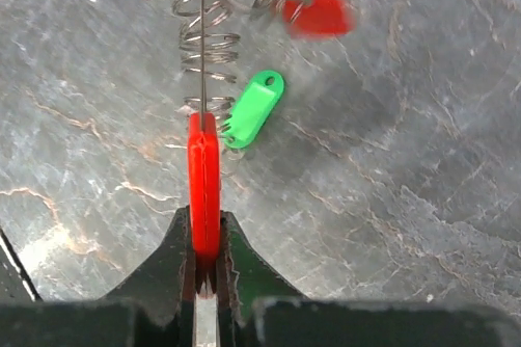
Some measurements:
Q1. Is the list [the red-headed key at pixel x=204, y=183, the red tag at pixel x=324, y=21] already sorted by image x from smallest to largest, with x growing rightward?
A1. yes

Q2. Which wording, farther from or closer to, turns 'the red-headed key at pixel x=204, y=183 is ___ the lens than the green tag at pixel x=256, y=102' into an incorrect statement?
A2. farther from

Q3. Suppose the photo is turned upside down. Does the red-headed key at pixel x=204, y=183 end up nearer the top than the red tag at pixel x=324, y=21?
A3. yes

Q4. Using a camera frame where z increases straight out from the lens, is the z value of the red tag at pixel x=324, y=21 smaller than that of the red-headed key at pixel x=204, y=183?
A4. no

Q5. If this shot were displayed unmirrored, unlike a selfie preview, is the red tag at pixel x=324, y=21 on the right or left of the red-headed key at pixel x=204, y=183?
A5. right

